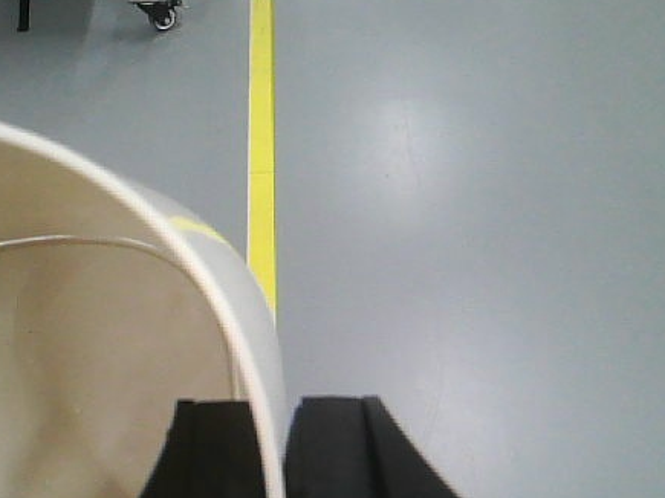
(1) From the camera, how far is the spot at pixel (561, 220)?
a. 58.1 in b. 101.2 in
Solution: a.
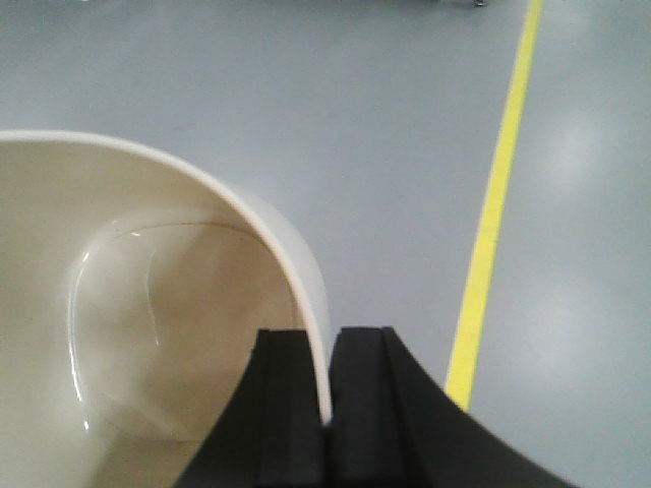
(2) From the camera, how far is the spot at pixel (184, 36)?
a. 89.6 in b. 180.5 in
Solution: a.
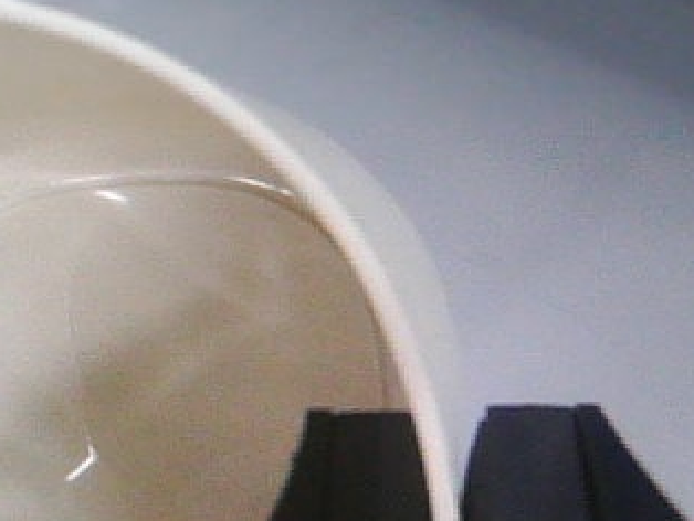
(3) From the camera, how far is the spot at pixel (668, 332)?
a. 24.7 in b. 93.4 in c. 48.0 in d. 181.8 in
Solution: c.
